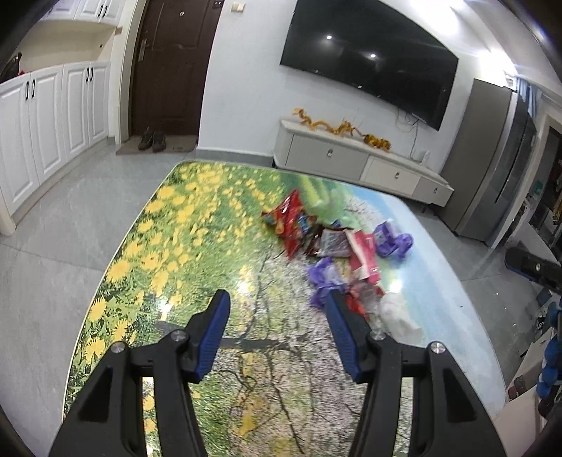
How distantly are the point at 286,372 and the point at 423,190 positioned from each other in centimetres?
204.1

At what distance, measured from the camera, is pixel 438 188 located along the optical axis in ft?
5.284

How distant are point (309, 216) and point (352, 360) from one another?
249 mm

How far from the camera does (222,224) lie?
0.296 meters

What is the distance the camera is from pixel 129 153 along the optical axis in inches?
58.39

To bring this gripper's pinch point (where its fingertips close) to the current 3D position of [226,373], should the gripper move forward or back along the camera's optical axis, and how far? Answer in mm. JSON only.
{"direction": "forward", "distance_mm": 20}

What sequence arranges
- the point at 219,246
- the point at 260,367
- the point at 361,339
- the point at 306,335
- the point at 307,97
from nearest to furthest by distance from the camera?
the point at 361,339, the point at 260,367, the point at 306,335, the point at 219,246, the point at 307,97

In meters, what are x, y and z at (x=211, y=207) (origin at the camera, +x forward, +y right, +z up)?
(0.319, -0.102, 0.045)

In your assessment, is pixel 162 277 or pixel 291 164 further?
pixel 291 164

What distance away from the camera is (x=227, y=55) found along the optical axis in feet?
3.470

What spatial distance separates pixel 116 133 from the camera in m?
1.567

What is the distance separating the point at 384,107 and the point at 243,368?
1918 millimetres

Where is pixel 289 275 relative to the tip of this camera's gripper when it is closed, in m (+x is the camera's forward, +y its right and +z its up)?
(0.121, 0.014, -0.010)

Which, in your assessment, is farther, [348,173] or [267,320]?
[348,173]

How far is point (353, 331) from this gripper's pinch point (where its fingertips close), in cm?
6.1

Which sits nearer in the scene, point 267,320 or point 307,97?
point 267,320

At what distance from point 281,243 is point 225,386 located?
192 mm

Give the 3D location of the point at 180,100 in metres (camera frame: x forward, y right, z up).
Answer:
(1.673, -0.973, 1.364)

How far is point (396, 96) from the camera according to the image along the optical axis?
49.56 inches

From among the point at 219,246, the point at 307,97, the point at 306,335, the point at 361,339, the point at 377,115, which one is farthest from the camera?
the point at 377,115

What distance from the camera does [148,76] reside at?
142.1 centimetres

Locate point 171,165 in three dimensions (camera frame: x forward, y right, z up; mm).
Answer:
(1405, -791, 532)

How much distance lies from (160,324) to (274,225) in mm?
207

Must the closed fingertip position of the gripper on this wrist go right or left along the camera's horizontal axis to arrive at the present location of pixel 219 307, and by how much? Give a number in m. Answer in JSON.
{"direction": "left", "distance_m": 0.030}

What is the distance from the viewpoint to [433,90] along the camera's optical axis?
3.858 ft

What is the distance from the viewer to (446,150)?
1.644 meters

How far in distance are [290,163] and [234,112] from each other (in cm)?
58.0
